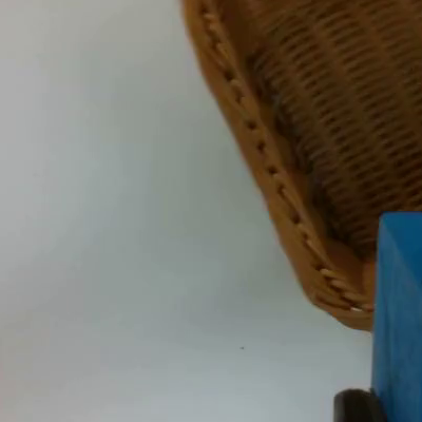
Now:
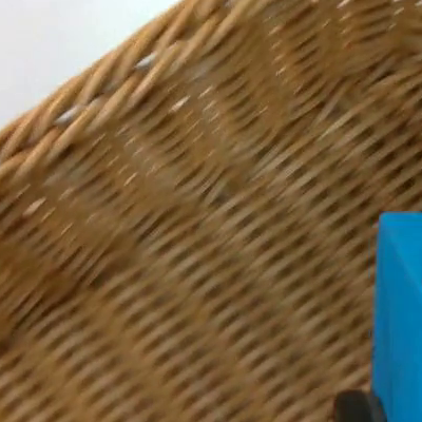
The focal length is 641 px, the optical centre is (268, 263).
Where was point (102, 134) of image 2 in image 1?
out of view
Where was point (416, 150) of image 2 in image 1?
out of view
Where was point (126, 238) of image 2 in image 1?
out of view
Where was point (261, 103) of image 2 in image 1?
out of view
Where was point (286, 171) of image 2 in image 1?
out of view
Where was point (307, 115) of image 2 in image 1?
out of view
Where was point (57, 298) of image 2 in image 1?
out of view
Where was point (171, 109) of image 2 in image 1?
out of view
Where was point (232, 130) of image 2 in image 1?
out of view
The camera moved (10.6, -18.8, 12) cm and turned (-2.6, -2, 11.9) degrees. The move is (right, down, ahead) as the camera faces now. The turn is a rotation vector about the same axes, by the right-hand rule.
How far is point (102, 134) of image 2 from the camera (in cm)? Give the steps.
Same point in image 1: out of view, so can't triangulate
Depth by eye ≈ 17.5 cm
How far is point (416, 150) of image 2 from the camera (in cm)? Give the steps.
Same point in image 1: out of view, so can't triangulate
Depth by eye ≈ 21.9 cm
